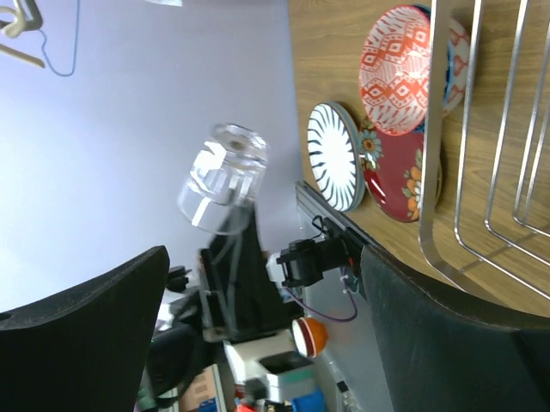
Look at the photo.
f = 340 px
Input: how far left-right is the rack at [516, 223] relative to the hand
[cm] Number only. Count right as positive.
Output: +23.7
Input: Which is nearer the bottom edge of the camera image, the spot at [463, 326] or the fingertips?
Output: the spot at [463, 326]
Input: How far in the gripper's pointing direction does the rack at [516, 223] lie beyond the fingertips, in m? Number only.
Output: 0.112
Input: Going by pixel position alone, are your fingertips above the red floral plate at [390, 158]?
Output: no
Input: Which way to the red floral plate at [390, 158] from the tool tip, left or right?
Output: right
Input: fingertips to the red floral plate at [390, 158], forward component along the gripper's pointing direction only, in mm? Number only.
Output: 269
